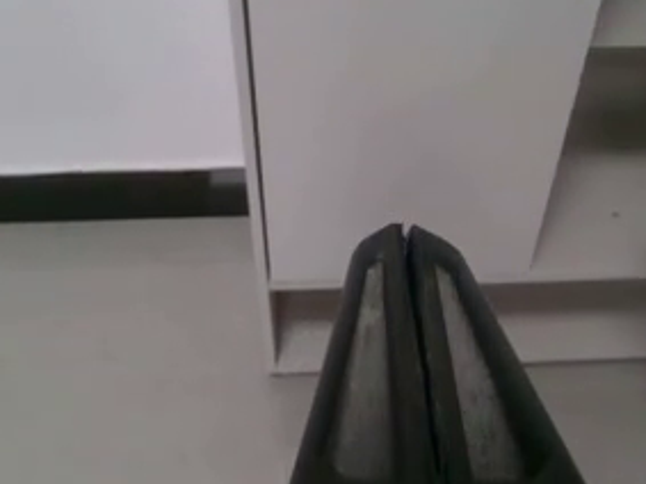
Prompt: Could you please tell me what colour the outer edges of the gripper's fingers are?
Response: Black

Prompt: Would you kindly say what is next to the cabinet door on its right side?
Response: An open shelf compartment is next to the door on its right.

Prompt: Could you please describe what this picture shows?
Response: A closed two-fingered gripper points towards a plain cabinet with a door and open shelving, standing on a pale floor.

Prompt: Could you estimate how far the cabinet at (414, 69) is from the camera, in cm? Just the number.
Response: 50.2

